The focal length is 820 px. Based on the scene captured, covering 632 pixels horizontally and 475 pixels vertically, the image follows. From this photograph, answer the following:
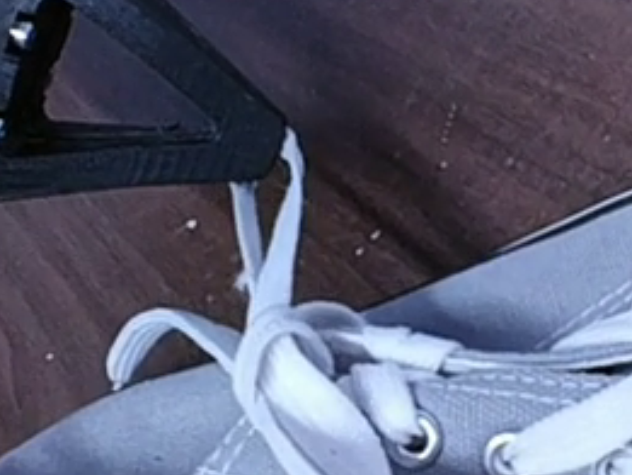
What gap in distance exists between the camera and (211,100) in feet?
0.582

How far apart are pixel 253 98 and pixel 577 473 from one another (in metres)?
0.107

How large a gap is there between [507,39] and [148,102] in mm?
118

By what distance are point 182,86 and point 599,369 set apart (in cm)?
10.5

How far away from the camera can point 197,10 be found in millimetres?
268

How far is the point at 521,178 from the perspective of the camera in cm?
19.4

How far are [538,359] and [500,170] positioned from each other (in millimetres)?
84

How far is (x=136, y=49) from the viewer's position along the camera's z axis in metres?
0.169

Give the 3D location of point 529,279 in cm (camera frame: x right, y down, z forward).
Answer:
(4.0, 0.8, 15.0)

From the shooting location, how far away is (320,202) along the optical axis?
0.217 meters

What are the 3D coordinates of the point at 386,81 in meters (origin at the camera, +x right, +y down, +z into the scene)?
(0.019, -0.043, 0.222)

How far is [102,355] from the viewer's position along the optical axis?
0.233 meters

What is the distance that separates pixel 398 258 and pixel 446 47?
61 millimetres

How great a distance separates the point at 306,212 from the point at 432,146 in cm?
3.8

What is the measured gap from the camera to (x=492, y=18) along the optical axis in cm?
21.4

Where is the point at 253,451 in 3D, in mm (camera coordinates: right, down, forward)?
(-11, 34, 130)

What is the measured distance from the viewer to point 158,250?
0.237 m

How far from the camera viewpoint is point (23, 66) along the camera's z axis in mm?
163
